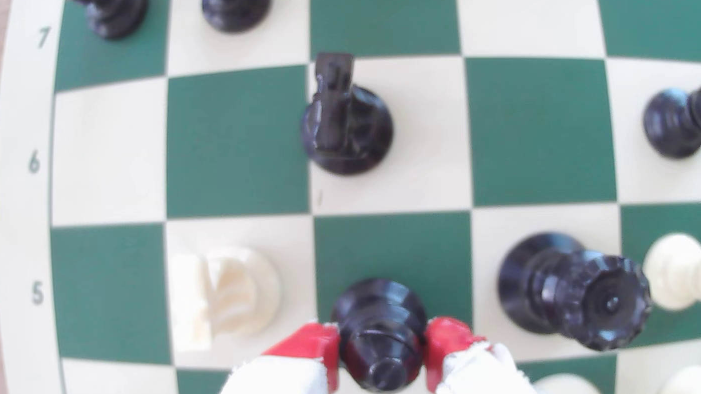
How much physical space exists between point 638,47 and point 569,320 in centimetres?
8.6

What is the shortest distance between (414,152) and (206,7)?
0.208 feet

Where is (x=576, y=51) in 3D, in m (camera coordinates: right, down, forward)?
(0.056, -0.037, 0.142)

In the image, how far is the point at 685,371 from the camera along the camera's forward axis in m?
0.132

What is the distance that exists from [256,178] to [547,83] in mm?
74

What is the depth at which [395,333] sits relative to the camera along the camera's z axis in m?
0.108

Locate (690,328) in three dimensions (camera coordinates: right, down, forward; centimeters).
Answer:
(8.8, 3.4, 13.5)

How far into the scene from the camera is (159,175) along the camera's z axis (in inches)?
5.89

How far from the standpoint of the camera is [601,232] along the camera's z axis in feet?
0.457

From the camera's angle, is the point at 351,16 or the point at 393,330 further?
the point at 351,16

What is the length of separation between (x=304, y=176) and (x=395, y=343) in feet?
0.177

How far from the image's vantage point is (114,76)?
6.01 inches

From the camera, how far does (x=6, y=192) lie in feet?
0.505

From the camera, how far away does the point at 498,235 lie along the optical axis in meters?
0.141

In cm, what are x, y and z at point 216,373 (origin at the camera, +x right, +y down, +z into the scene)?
(-3.4, 4.4, 14.5)

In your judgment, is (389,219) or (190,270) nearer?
(190,270)

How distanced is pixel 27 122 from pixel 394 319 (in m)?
0.120

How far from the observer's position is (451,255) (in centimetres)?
14.2

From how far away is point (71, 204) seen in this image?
15.2 cm

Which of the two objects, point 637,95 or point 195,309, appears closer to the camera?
point 195,309

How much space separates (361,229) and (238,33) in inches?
2.31
